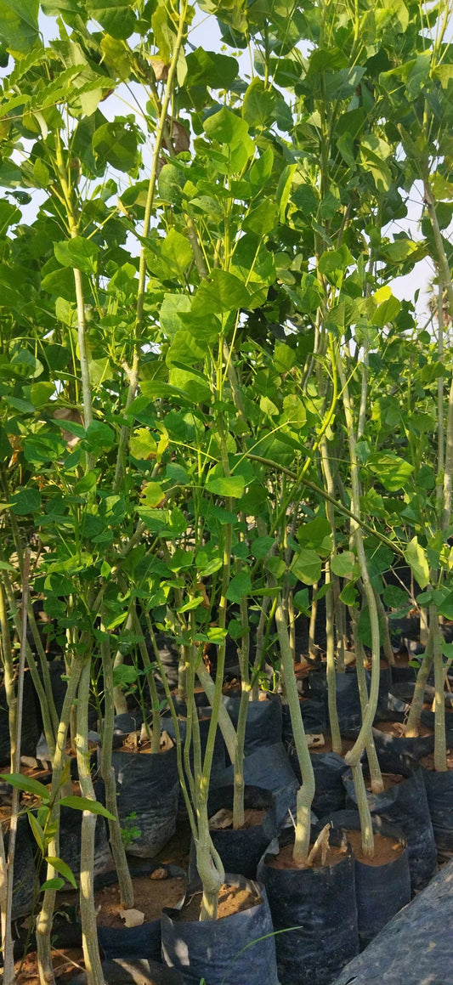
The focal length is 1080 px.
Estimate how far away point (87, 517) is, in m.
3.01
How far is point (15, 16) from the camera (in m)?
3.02
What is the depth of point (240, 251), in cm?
297.3
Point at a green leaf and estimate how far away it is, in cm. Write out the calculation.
Location: (221, 295)
Opposite edges: (192, 302), (246, 288)
Apparent size = √((246 − 192)² + (302 − 288)²) = 56 px
Actual size ≈ 14.0 cm
Distance from the camera = focal length × actual size ÷ apparent size = 1080 × 14.0 ÷ 56 = 270.0 cm
